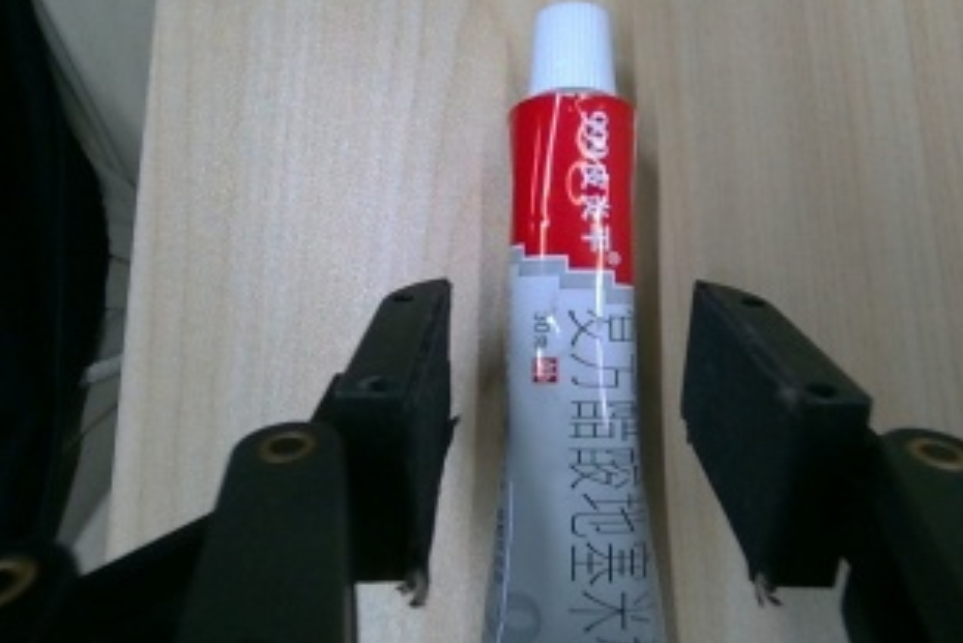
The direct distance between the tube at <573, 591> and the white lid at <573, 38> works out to 86 millimeters.
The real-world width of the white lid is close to 12 millimeters.
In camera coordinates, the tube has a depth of 97 millimeters.
